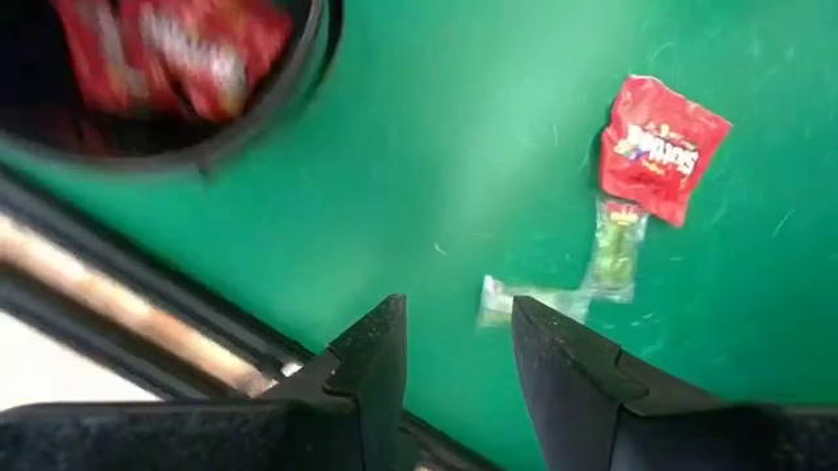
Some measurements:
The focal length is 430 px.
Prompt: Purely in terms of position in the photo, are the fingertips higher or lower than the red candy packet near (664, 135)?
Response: Lower

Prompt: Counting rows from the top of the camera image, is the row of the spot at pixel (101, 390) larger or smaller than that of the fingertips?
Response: Larger

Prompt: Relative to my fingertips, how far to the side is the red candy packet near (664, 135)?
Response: Right by 13.9 centimetres

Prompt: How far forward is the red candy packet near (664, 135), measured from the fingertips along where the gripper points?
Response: Roughly 17.1 centimetres

